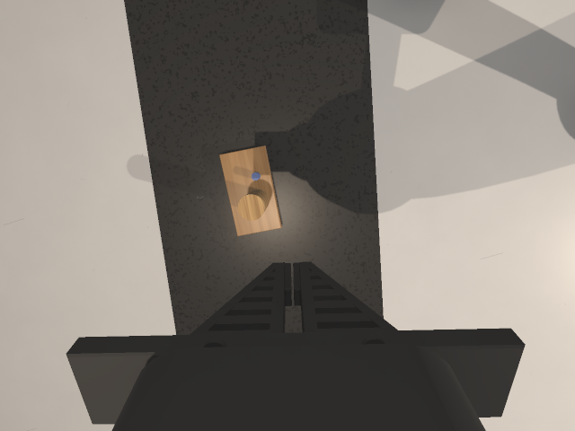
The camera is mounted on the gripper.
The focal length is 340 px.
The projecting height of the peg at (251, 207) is 4.7 cm.
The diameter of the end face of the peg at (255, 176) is 0.7 cm.
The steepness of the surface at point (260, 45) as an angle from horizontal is 0 degrees.
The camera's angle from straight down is 9 degrees.
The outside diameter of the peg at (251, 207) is 2.1 cm.
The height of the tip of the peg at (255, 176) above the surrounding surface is 1.0 cm.
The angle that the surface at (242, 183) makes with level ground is 0 degrees.
